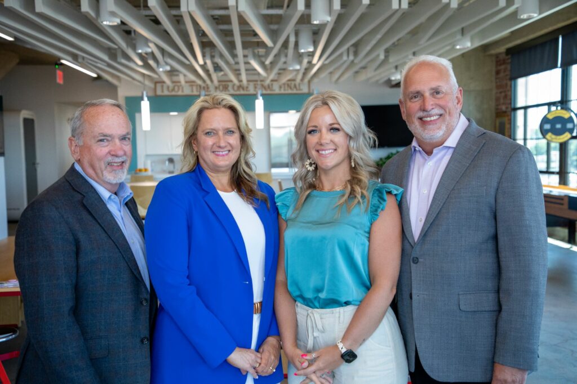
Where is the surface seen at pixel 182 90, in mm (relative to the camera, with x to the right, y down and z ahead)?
(-3102, -2986, 13766)

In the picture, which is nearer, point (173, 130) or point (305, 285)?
point (305, 285)

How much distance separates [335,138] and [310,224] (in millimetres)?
375

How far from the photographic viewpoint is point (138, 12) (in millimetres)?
6605

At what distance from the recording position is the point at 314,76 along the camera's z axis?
13.0 meters

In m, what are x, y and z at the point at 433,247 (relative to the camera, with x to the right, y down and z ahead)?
(0.56, 0.22, 1.82)

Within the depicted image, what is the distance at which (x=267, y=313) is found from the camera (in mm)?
1965

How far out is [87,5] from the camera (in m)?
5.56

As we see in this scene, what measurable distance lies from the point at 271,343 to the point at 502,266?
955mm

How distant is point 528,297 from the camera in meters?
1.68

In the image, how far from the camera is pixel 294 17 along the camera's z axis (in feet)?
21.0

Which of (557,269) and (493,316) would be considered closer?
(493,316)

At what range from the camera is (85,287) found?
1660mm

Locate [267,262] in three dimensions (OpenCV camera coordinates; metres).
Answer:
(-0.09, 0.29, 1.97)

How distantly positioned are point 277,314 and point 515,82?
12012 millimetres

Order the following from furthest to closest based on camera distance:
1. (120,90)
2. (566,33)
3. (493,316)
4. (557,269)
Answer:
(120,90) > (566,33) > (557,269) > (493,316)

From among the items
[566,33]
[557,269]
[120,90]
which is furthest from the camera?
[120,90]

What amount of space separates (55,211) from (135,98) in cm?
1270

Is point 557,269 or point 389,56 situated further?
point 389,56

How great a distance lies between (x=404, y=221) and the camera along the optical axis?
1.92 m

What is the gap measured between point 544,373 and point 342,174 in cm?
326

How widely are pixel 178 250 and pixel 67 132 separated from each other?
52.1 ft

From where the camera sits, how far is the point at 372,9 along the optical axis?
6.81 meters
